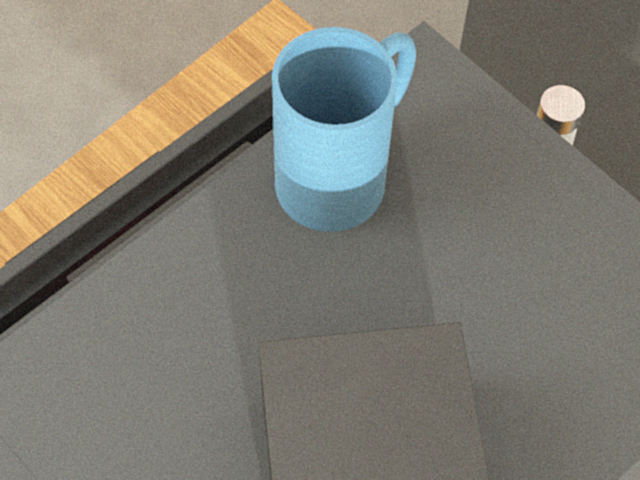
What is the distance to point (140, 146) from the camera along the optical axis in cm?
113.7

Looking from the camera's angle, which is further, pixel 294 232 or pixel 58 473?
pixel 294 232

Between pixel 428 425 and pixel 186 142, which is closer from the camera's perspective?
pixel 428 425

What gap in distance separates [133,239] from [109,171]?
1.226 feet

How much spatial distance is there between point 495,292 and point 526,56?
92.4cm

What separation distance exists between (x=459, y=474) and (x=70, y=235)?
42.3 centimetres

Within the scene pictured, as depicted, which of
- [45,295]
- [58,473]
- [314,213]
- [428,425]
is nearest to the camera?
[428,425]

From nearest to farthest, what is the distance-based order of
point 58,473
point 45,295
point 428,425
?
point 428,425 < point 58,473 < point 45,295

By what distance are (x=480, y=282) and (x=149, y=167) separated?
1.054ft

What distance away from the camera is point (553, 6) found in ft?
4.917

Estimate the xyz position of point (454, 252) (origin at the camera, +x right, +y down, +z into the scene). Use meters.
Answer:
(0.078, 0.007, 0.744)

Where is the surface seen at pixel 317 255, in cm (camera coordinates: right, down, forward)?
(-0.1, 0.9, 74.1)

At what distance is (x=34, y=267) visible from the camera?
3.037 feet

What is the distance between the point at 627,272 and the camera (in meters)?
0.740

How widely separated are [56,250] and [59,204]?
18.3 centimetres

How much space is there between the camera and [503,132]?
0.784 m

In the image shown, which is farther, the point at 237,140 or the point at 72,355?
the point at 237,140

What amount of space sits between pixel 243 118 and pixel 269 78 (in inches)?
1.45

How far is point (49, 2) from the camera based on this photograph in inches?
82.64

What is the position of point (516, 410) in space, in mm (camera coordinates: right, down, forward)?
(107, 92, 698)

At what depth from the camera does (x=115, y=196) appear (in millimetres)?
945

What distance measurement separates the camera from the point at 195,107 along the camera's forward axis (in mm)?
1157

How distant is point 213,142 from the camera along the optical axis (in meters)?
0.990
